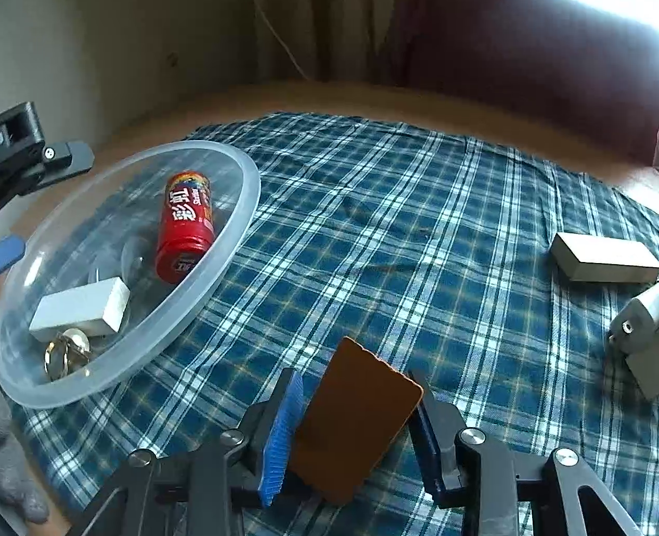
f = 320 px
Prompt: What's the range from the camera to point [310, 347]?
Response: 138 millimeters

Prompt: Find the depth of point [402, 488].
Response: 93 millimeters

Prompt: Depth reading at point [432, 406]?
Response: 86 millimeters

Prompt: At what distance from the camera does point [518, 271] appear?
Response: 155 millimeters

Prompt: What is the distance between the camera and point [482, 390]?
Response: 115 millimeters

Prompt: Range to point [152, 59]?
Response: 456 millimeters

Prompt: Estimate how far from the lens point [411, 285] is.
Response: 156 millimeters

